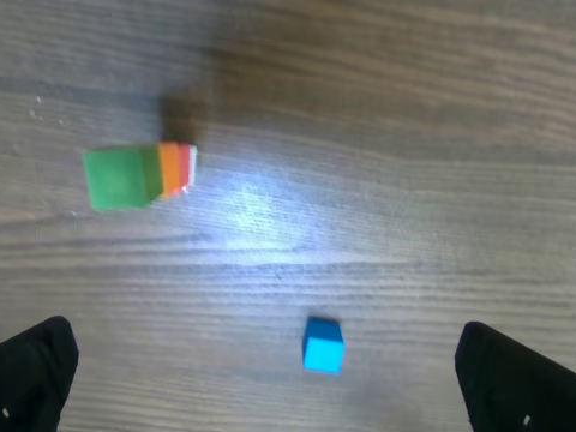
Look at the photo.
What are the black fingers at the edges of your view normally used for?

Gripping objects

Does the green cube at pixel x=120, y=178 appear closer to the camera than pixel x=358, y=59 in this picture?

yes

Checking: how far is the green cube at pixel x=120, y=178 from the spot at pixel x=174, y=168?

4.8 cm

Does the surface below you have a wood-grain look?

Yes

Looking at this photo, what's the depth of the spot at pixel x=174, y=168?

21.0 cm

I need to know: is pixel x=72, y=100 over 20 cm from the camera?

yes

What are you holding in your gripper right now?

Nothing

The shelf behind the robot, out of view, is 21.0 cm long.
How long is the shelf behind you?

21.0 cm

